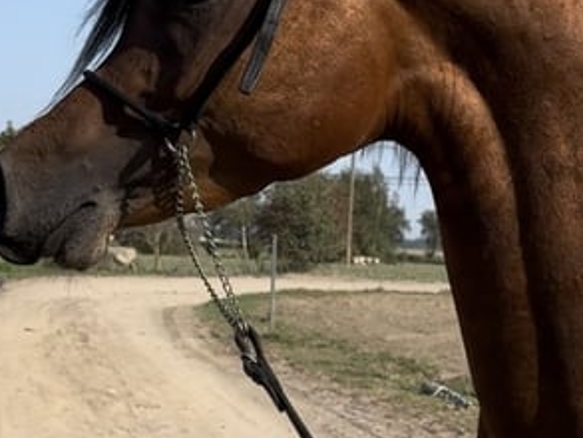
**Question:** Quick one: depth of the leather halter @ column 247, row 32?
**Answer:** Around 1.6m

